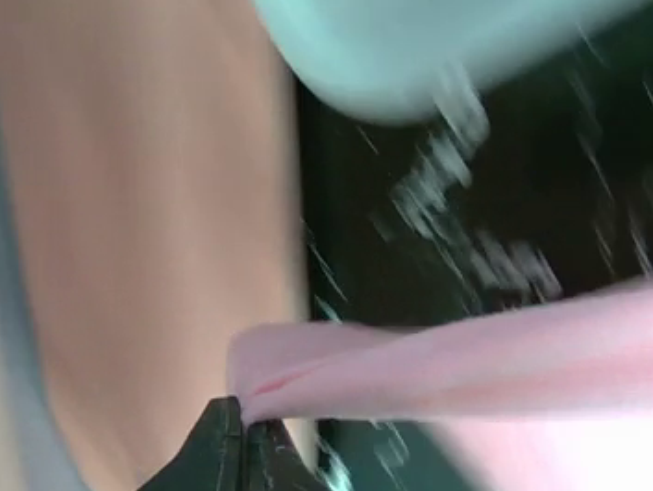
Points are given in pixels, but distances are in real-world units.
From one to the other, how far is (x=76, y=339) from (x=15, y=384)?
0.052 m

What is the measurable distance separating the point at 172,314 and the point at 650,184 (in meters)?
0.214

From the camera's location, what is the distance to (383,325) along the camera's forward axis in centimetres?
33.0

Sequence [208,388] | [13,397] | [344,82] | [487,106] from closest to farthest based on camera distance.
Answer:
[344,82] → [487,106] → [208,388] → [13,397]

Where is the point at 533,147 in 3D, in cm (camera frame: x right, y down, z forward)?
(7.7, -3.6, 28.6)

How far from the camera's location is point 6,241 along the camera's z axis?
40.3cm

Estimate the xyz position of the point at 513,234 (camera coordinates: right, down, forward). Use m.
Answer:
(0.073, -0.004, 0.295)

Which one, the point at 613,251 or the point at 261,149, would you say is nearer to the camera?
the point at 613,251

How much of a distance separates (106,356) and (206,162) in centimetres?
12.9

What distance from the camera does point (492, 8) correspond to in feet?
0.737

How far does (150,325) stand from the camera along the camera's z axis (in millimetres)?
359

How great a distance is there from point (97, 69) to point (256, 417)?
0.868 ft

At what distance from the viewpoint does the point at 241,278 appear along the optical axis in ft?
1.074

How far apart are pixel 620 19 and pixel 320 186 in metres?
0.133

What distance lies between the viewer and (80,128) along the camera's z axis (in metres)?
0.358

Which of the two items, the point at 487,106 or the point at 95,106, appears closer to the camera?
the point at 487,106

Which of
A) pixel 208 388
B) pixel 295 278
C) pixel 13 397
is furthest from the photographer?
pixel 13 397

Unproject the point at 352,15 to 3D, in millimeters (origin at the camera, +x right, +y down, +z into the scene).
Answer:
(7, -63, 210)

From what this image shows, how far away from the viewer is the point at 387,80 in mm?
200

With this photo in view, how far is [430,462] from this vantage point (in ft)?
1.085

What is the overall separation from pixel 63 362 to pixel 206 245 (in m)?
0.133

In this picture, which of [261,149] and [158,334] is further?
[158,334]

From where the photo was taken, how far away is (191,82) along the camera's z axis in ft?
1.052
